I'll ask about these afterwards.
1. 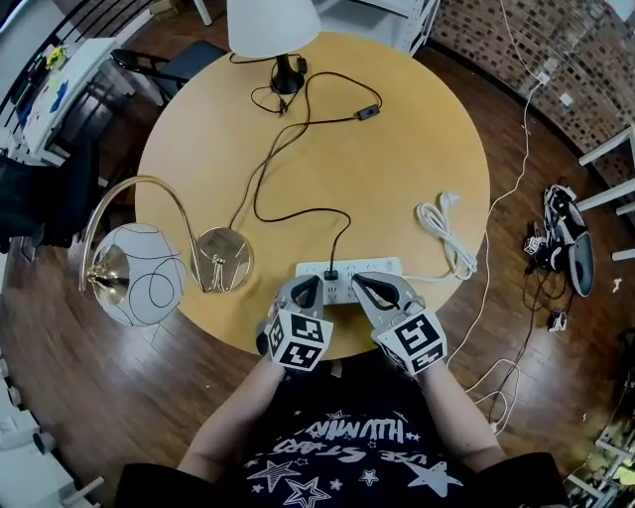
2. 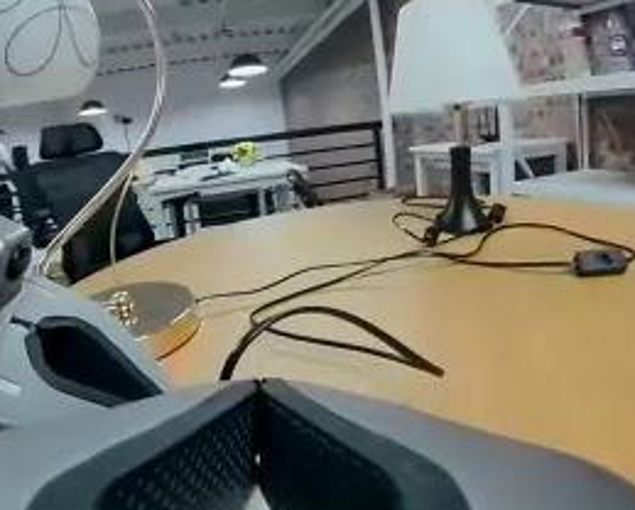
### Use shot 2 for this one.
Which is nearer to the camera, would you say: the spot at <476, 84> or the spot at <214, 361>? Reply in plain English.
The spot at <214, 361> is closest.

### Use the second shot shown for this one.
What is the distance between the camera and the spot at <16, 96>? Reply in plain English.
The spot at <16, 96> sits about 207 millimetres away.

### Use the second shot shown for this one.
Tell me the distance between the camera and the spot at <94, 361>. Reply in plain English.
About 166 millimetres.

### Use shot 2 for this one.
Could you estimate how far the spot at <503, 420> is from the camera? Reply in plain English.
I'd estimate 208 millimetres.

